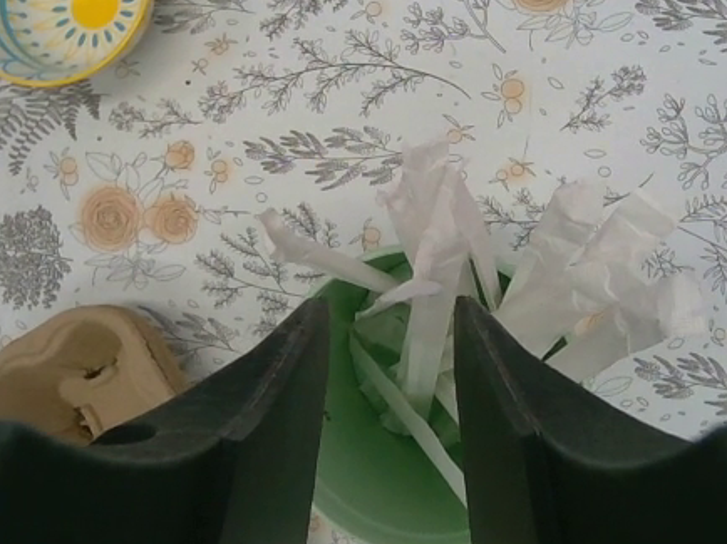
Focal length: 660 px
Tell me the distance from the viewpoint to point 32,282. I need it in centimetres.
41.2
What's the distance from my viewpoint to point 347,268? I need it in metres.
0.217
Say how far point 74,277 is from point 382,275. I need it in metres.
0.260
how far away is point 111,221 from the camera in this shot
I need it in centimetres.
40.3
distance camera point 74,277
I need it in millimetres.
407
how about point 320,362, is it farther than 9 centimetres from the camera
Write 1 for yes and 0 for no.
1
